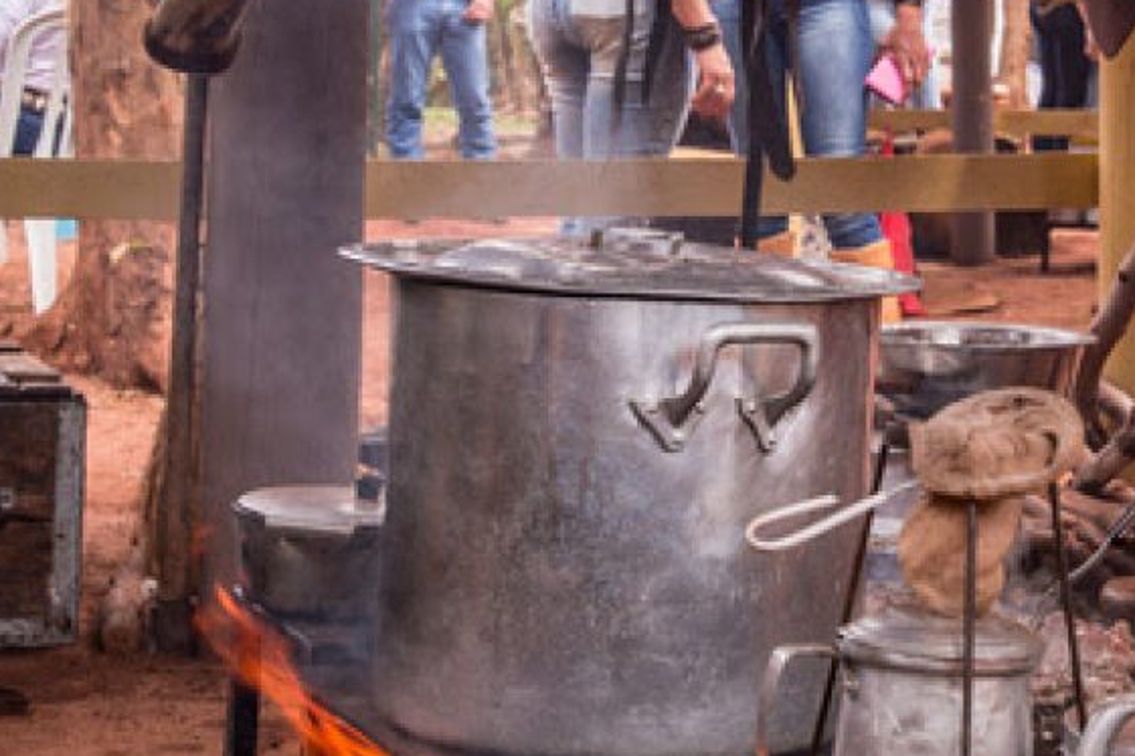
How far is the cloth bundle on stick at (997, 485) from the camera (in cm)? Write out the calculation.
Opposite edges: (1052, 392), (921, 605)
True size: about 19.7 cm
Apparent size = sqrt((1052 - 921)^2 + (605 - 392)^2) = 250 px
Focal length: about 2320 px
Distance from the camera = focal length * true size / apparent size = 2320 * 19.7 / 250 = 182.8 cm
